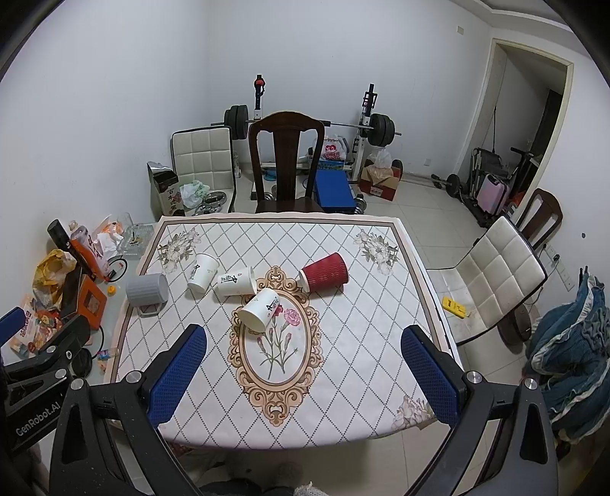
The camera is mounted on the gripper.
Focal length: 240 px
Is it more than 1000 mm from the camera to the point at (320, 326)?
No.

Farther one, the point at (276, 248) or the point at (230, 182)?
point at (230, 182)

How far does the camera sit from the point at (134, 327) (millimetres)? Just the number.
484

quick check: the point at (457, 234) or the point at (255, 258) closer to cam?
point at (255, 258)

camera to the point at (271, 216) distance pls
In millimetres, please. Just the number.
798

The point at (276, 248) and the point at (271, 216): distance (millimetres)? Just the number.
154

